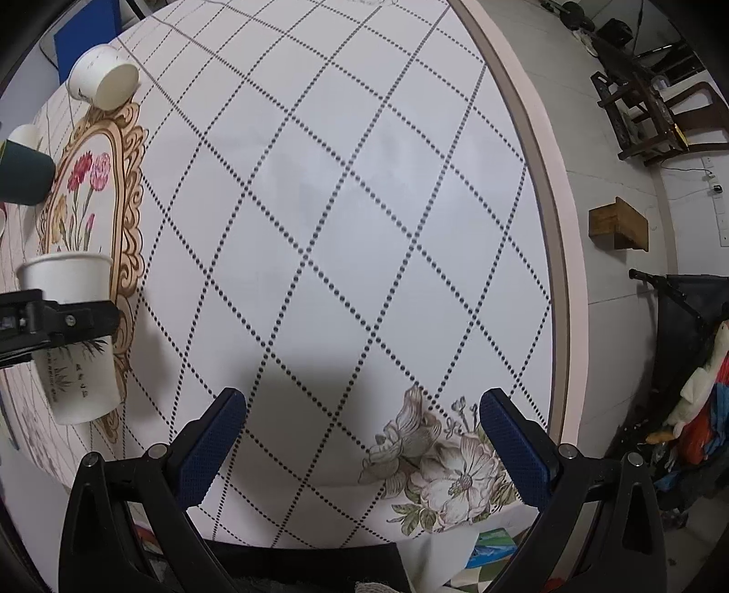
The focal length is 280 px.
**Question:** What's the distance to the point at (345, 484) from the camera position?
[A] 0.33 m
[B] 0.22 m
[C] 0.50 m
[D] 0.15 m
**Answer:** [D] 0.15 m

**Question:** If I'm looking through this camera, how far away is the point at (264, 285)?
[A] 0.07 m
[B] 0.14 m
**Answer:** [B] 0.14 m

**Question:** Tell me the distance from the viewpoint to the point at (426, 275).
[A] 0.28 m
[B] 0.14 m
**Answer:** [B] 0.14 m

